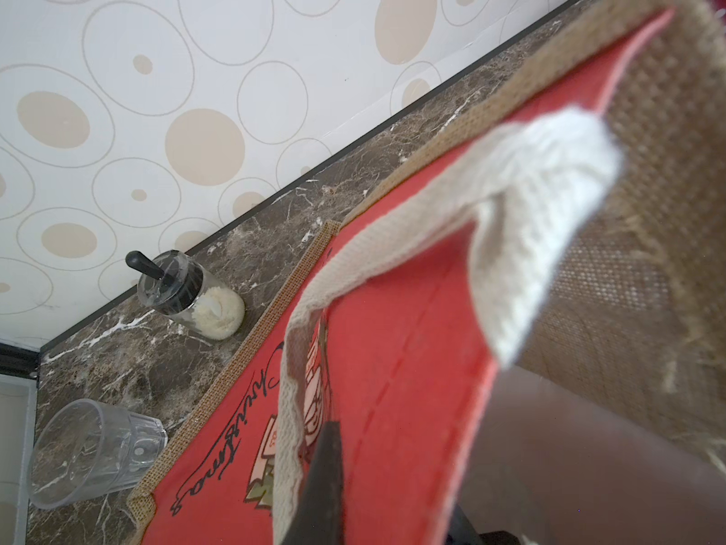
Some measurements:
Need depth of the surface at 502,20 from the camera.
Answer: about 52.6 cm
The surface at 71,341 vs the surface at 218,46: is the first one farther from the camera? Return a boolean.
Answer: true
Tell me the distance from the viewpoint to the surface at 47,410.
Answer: about 39.3 cm
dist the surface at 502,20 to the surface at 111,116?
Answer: about 60.3 cm
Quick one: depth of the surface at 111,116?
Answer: about 33.5 cm
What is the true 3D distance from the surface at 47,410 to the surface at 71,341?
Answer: about 9.2 cm
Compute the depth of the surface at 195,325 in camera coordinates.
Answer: about 34.1 cm
